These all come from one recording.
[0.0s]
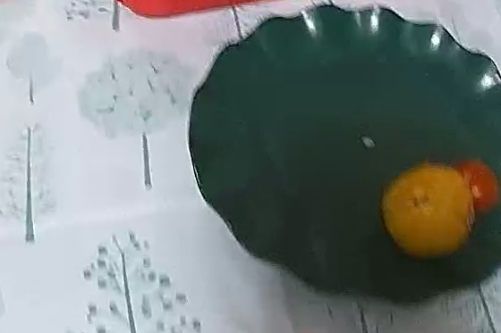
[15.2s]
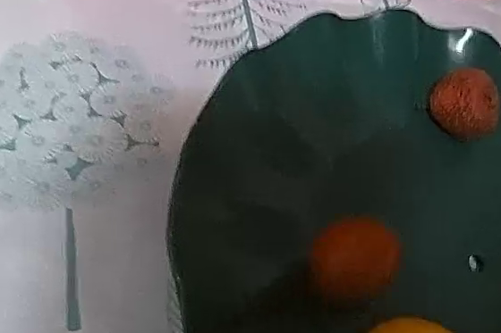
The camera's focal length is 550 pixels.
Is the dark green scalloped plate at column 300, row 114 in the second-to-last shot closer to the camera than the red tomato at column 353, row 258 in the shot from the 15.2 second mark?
Nope
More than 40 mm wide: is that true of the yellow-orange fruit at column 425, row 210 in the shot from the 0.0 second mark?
Yep
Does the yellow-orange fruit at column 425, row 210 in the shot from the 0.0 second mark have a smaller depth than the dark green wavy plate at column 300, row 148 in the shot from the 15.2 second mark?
Nope
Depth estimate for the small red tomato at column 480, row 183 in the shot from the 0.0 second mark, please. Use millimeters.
334
